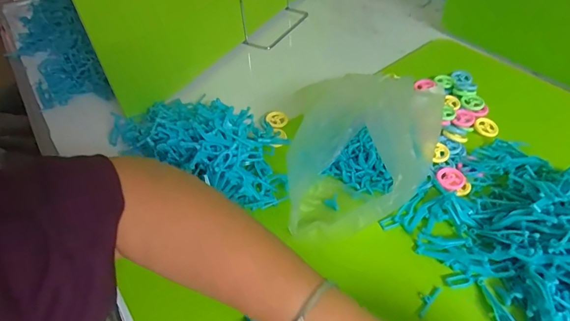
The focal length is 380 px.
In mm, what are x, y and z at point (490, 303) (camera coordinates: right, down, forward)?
(178, 123, 326)

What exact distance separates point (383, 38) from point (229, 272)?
1.633ft

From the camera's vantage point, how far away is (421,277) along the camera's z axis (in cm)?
35.0

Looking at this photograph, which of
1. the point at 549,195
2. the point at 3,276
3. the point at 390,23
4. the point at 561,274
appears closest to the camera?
the point at 3,276

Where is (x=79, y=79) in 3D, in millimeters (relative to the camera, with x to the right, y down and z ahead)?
(-320, -126, 586)

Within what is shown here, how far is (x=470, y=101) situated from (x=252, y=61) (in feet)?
1.078

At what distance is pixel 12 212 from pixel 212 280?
129mm

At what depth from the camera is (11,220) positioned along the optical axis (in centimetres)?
21.3

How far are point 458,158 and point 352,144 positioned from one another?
0.409 ft

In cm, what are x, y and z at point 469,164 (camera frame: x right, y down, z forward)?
(20.9, 0.5, 42.6)

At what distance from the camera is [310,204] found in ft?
1.346

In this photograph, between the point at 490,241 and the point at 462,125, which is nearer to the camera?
the point at 490,241

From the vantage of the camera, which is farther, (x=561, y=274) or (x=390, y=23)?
(x=390, y=23)

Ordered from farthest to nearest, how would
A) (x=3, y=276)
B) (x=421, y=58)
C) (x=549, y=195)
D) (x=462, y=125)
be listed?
(x=421, y=58) → (x=462, y=125) → (x=549, y=195) → (x=3, y=276)

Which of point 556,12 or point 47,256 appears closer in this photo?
point 47,256

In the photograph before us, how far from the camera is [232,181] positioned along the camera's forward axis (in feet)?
1.259

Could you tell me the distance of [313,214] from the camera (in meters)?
0.403

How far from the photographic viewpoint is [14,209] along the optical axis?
218mm

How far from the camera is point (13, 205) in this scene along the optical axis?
0.219m

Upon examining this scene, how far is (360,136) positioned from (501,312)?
0.216 meters

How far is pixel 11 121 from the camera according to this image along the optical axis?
101.5 cm

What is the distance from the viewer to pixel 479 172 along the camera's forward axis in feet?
1.371

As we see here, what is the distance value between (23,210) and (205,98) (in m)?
0.345
